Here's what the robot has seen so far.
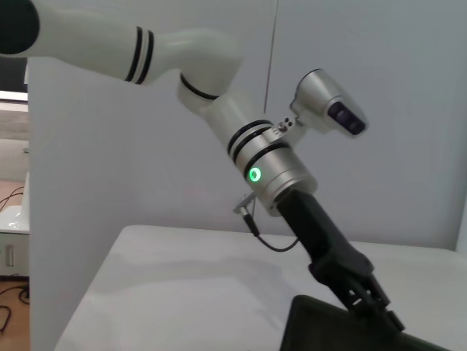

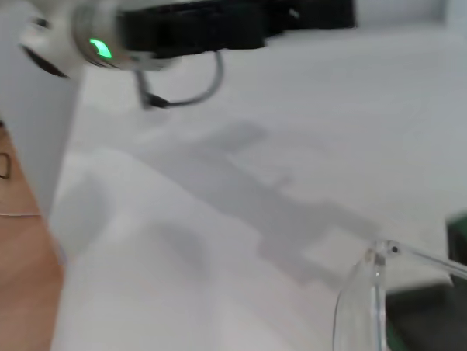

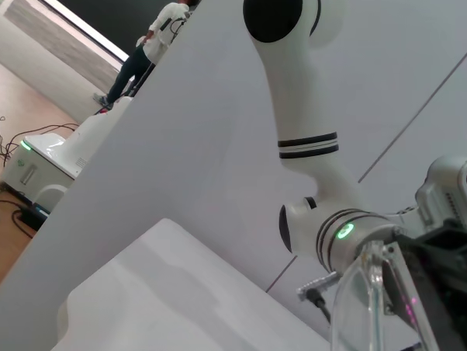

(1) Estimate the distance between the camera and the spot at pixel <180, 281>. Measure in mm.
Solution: 615 millimetres
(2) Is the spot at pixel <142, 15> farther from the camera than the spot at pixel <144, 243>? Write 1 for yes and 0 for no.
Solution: 1
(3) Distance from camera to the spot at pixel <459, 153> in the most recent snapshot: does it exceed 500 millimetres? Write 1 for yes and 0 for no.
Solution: 1
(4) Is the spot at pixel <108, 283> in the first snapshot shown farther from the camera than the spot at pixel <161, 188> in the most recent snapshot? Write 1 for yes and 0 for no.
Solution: 0
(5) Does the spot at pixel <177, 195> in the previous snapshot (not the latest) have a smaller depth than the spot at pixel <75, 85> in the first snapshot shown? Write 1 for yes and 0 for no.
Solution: 1
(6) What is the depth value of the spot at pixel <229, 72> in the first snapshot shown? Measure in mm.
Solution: 502 millimetres
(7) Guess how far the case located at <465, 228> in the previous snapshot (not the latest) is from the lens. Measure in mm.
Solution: 296 millimetres
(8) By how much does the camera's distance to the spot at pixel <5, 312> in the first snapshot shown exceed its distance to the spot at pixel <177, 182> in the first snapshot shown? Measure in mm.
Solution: 928 millimetres
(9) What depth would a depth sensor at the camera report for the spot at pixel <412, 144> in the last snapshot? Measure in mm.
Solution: 763 millimetres
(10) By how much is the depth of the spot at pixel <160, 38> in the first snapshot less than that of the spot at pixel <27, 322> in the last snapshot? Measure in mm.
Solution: 412 millimetres
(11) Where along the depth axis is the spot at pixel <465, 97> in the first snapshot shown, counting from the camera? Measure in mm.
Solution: 795 millimetres
